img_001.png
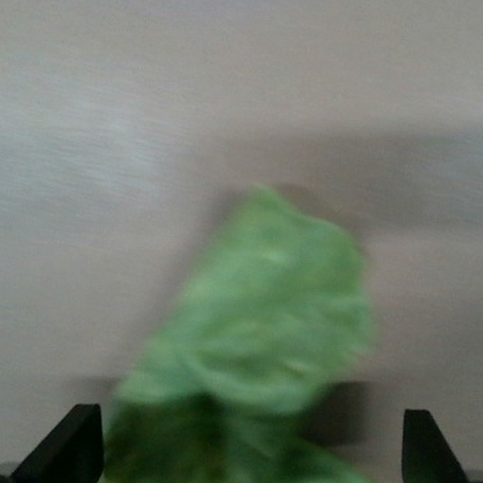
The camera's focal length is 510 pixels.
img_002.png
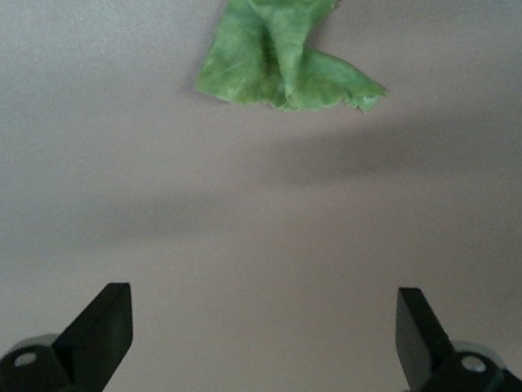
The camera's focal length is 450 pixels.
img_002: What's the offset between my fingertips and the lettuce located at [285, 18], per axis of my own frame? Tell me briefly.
0.6 centimeters right, 12.0 centimeters up and 8.8 centimeters forward from the fingertips.

